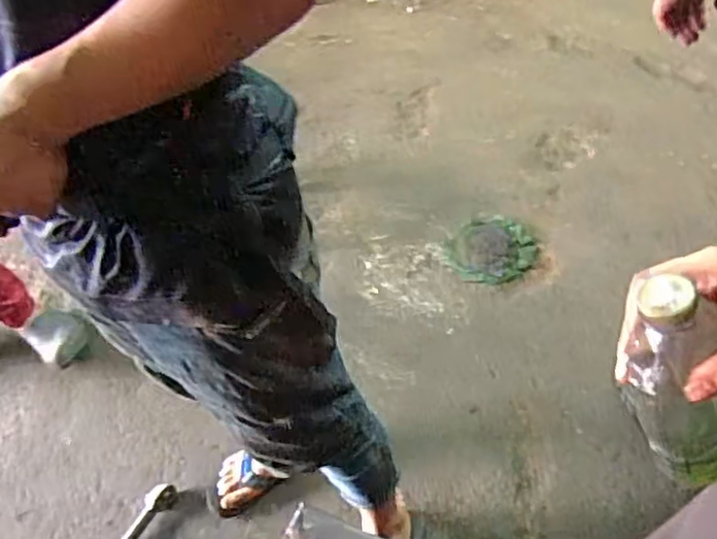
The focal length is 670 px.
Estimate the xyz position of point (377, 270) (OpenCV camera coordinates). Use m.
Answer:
(0.053, 0.007, 1.750)

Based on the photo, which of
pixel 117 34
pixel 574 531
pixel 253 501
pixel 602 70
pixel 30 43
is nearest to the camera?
pixel 117 34

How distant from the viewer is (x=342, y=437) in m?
0.965

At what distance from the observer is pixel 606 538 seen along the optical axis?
1223 millimetres

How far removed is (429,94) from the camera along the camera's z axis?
7.256 feet

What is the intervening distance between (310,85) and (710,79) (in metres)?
1.296

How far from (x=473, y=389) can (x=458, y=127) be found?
37.29 inches

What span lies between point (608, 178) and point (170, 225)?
1497mm

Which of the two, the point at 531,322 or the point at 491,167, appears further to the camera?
the point at 491,167

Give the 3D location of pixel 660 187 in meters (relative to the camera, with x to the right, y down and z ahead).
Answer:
(0.844, -0.226, 1.840)

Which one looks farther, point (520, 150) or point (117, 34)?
point (520, 150)

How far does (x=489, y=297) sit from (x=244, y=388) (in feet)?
3.130

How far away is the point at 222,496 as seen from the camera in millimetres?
1352

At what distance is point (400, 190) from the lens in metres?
1.975

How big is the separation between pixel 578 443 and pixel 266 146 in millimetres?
996

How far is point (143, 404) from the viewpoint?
159.7 centimetres

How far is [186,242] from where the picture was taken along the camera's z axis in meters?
0.702

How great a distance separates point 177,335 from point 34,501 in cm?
94.7

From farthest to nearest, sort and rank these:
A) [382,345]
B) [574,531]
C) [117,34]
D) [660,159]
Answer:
[660,159] > [382,345] > [574,531] > [117,34]

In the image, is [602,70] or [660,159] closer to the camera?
[660,159]

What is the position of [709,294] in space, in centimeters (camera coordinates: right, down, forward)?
(20.9, 1.5, 38.6)

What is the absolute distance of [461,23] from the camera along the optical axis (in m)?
2.471

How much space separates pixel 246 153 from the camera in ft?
2.313
